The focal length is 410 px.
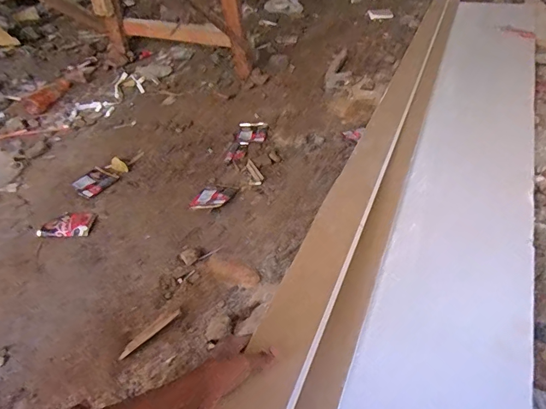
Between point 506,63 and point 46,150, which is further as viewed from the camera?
point 506,63

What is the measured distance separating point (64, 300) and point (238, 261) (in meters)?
0.332

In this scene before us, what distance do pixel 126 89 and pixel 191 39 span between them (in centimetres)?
39.1

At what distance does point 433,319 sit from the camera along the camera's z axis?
66.5cm

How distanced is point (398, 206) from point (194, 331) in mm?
481

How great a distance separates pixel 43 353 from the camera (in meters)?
0.683

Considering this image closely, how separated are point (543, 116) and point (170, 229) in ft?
3.375

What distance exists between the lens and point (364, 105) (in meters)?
1.304

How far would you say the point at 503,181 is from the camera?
90.1cm

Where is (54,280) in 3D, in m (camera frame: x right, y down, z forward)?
(-0.425, 0.147, 0.801)

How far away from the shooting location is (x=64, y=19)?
1724mm

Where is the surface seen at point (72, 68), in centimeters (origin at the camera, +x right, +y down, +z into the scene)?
(-74.1, -50.3, 152.4)

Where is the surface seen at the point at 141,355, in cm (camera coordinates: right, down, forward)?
(-21.3, 24.5, 66.7)

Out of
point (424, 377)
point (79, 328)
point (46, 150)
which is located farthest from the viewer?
point (46, 150)

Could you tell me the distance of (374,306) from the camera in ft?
2.248

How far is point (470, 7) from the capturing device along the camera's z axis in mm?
1719

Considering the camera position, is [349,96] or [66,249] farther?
[349,96]

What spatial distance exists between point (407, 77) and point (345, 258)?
0.835 meters

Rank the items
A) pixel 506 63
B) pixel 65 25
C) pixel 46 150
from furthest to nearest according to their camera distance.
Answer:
1. pixel 65 25
2. pixel 506 63
3. pixel 46 150

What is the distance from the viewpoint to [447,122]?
110.3 centimetres

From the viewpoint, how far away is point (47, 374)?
2.143 ft

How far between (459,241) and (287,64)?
1039 mm

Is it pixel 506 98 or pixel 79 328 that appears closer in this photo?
pixel 79 328
